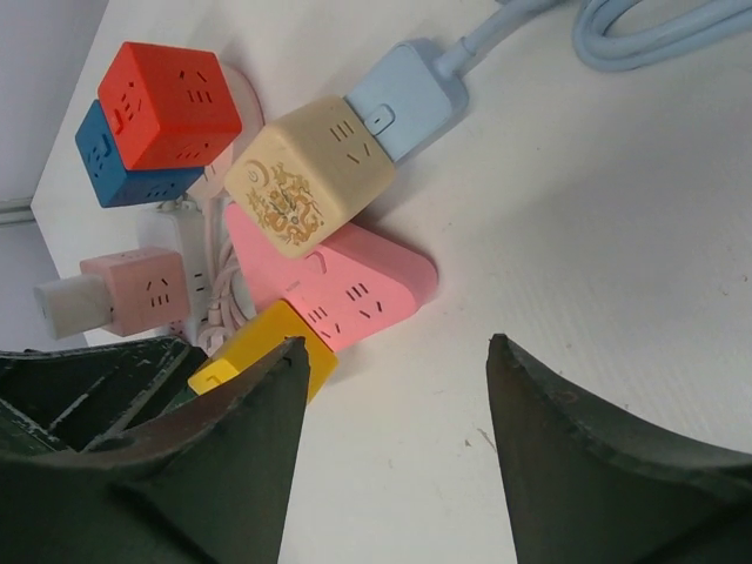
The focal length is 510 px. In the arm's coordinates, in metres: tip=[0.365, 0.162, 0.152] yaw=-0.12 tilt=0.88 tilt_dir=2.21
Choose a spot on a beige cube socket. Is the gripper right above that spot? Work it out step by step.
Beige cube socket: at (307, 176)
Going straight down, the gripper lands at: (575, 261)
Offset right in the image: about -0.095 m
Offset up in the image: about 0.042 m
Image right, in the arm's axes = (cos(yaw), sin(yaw)) = (cos(-0.12), sin(-0.12)) = (0.993, -0.120)
Image up, in the arm's axes = (-sin(yaw), cos(yaw)) = (0.120, 0.993)
Move = offset right * image right + offset up * image up = -0.095 * (0.993, -0.120) + 0.042 * (0.120, 0.993) = (-0.089, 0.053) m
Target = tip + move = (0.365, 0.162) + (-0.089, 0.053) = (0.276, 0.215) m
Distance to move = sqrt((-0.089)^2 + 0.053^2) = 0.104 m
Lined up (within 0.02 m)? 0.104 >= 0.02, so no
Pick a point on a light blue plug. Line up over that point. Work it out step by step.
Light blue plug: at (401, 99)
Going straight down, the gripper lands at: (575, 261)
Offset right in the image: about -0.084 m
Offset up in the image: about 0.078 m
Image right, in the arm's axes = (cos(yaw), sin(yaw)) = (cos(-0.12), sin(-0.12)) = (0.993, -0.120)
Image up, in the arm's axes = (-sin(yaw), cos(yaw)) = (0.120, 0.993)
Move = offset right * image right + offset up * image up = -0.084 * (0.993, -0.120) + 0.078 * (0.120, 0.993) = (-0.074, 0.088) m
Target = tip + move = (0.365, 0.162) + (-0.074, 0.088) = (0.291, 0.250) m
Distance to move = sqrt((-0.074)^2 + 0.088^2) = 0.115 m
Lined up to begin with (within 0.02 m)? 0.115 >= 0.02, so no
